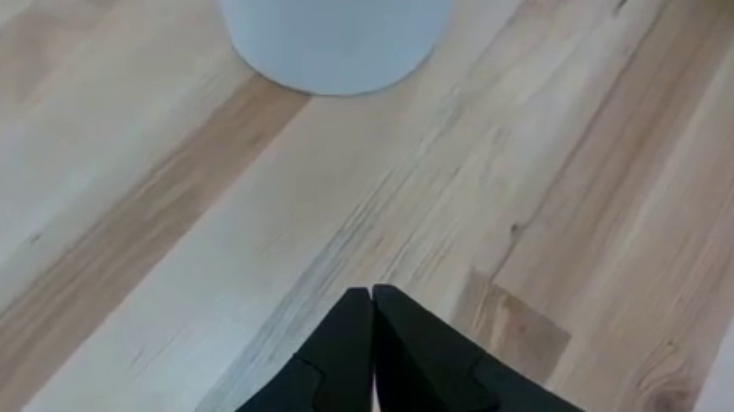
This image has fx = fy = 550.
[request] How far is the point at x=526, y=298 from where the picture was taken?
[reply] 19.8 cm
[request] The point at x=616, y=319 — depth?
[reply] 19.8 cm
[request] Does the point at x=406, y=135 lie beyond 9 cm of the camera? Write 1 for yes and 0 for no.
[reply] 1
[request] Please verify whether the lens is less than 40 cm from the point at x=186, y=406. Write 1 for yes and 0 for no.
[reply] 1
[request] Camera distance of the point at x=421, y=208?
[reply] 20.9 cm
